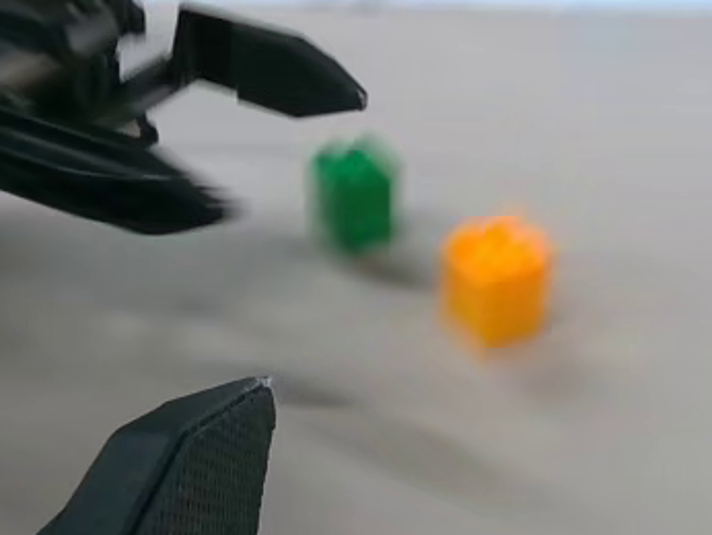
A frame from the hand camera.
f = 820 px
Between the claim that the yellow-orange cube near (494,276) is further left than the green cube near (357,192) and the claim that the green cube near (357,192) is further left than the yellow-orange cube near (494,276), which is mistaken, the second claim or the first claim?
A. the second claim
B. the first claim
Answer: B
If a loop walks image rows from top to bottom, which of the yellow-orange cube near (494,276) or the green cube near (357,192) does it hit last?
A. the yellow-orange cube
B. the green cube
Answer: A
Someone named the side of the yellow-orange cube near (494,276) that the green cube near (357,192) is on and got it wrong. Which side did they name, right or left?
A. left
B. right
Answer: B
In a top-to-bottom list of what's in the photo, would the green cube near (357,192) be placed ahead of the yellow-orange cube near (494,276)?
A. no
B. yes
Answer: B
